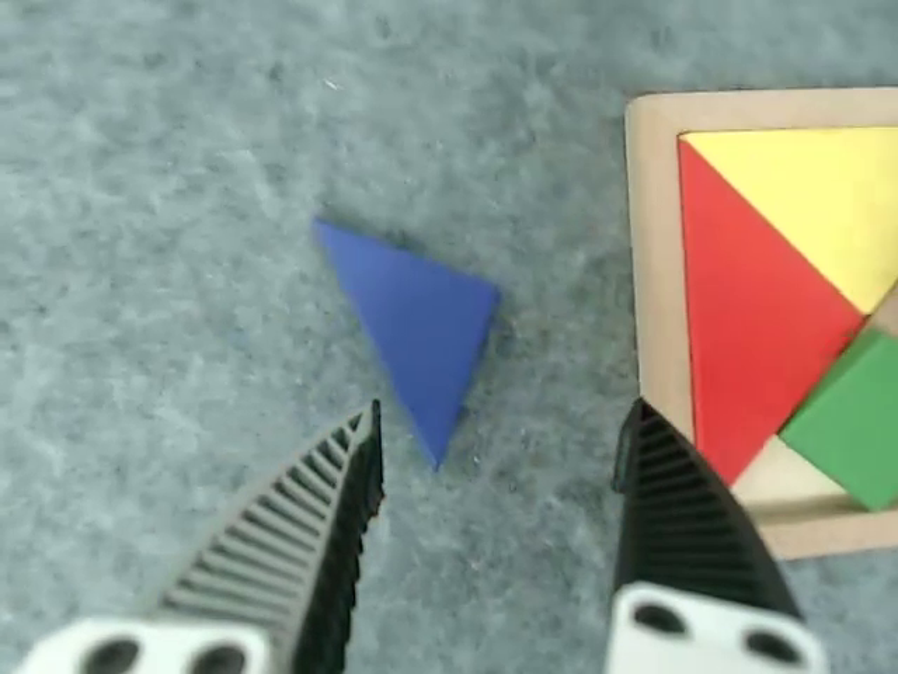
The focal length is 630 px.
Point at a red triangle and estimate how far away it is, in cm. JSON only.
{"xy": [744, 339], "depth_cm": 16.3}
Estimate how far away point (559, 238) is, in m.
0.165
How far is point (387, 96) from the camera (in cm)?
15.9
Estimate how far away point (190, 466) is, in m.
0.154
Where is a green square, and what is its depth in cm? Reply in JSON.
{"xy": [849, 420], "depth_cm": 16.4}
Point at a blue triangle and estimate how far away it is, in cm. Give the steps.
Position in the image: (413, 318)
Endpoints: (375, 345), (492, 285)
Size in pixels = √((492 − 375)² + (345 − 285)²) = 131 px
Physical size ≈ 3.2 cm
Depth = focal length × physical size ÷ size in pixels = 630 × 3.2 ÷ 131 = 15.4 cm
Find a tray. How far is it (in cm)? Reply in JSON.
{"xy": [647, 282], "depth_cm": 16.1}
